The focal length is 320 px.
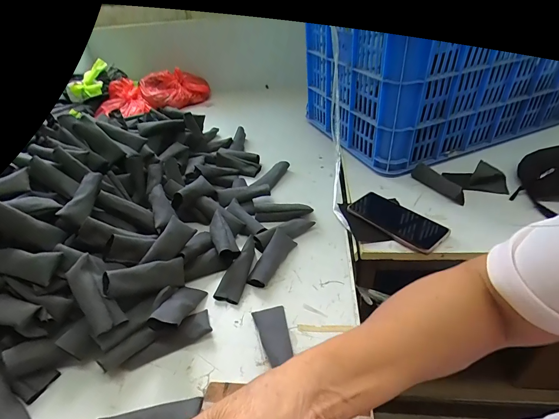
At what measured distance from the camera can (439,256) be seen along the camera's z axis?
51.4 cm

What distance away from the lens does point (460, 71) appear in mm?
582

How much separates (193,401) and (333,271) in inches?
10.10

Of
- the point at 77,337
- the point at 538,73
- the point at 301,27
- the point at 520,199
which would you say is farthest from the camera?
the point at 301,27

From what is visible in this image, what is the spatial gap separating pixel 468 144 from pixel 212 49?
3.614 feet

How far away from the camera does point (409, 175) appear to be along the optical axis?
26.48 inches

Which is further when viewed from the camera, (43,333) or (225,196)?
(225,196)

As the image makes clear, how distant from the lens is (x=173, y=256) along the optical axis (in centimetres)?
47.2

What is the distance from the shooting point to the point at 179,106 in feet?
3.66

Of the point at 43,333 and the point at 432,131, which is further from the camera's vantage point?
the point at 432,131

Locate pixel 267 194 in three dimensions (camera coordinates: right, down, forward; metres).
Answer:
(-0.023, -0.029, 0.645)

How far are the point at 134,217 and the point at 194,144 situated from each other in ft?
1.05

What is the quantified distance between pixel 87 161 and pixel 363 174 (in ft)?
1.79

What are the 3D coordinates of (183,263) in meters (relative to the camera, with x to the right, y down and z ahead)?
(-0.142, 0.080, 0.480)

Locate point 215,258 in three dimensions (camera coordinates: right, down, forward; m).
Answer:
(-0.104, 0.079, 0.519)

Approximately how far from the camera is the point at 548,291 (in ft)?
0.75

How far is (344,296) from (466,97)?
0.47 meters

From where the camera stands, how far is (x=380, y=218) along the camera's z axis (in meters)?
0.77

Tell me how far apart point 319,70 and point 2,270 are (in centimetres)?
73.0

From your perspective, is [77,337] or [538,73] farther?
[538,73]

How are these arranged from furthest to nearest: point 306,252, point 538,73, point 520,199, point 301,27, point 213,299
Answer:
point 301,27, point 538,73, point 520,199, point 306,252, point 213,299

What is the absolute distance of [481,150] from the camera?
727 millimetres

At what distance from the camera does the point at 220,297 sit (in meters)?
0.47
